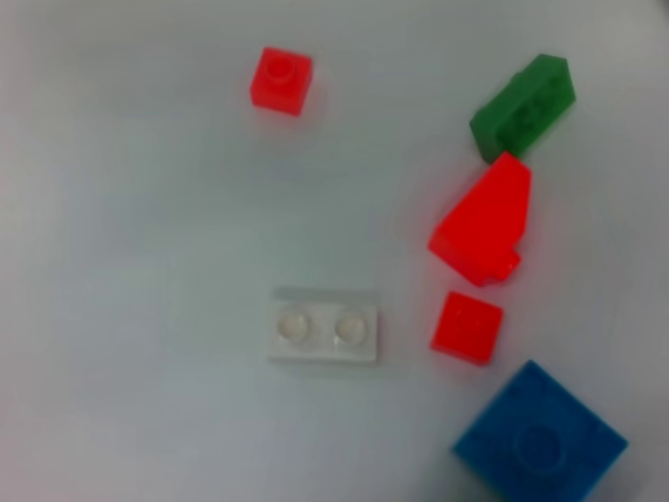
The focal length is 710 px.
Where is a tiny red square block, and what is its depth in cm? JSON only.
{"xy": [470, 320], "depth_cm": 19.5}
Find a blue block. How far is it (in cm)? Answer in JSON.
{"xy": [543, 449], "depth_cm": 18.3}
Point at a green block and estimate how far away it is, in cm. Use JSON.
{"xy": [537, 96], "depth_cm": 20.5}
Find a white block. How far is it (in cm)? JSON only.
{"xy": [313, 328], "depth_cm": 19.7}
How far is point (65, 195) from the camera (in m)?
0.217
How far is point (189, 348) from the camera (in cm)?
20.3
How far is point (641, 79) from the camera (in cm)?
22.1
